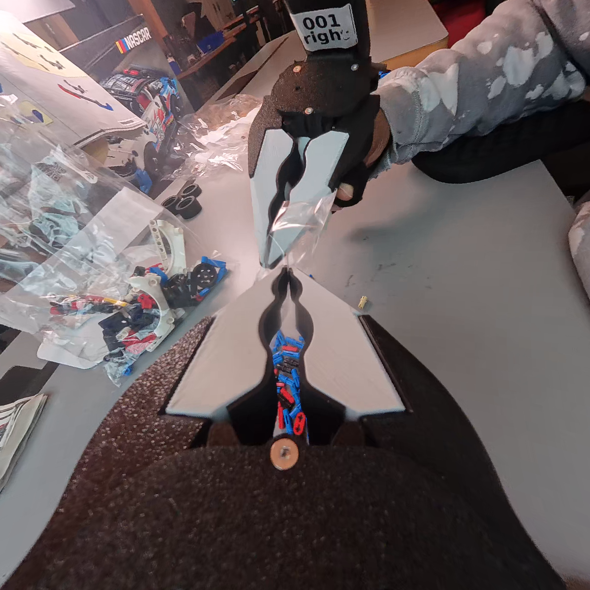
Prompt: How far off is point (558, 127) from whoever took this picture? Answer in m. A rough figure will do.
Response: 0.26

Prompt: Along the viewing direction, how far away is point (11, 139)? Answer in m. A rough figure will do.
Response: 0.22

Prompt: From the booklet near (16, 424), how far is the grey table near (447, 287)? Answer in m. A rough figure will do.
Response: 0.48

Prompt: Is it the grey table near (447, 287) or the booklet near (16, 424) that's farther from the camera?
Response: booklet

